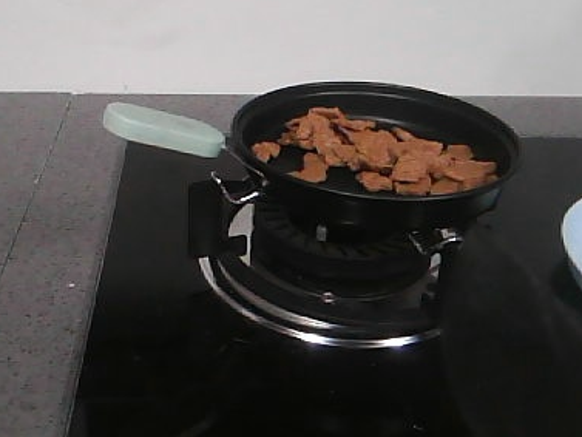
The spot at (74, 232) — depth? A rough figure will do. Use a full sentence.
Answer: The spot at (74, 232) sits 50cm from the camera.
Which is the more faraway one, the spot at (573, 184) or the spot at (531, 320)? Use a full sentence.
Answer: Comparing how far the spot at (573, 184) and the spot at (531, 320) are from the camera, the farther is the spot at (573, 184).
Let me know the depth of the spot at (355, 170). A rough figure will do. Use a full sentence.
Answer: The distance between the lens and the spot at (355, 170) is 44cm.
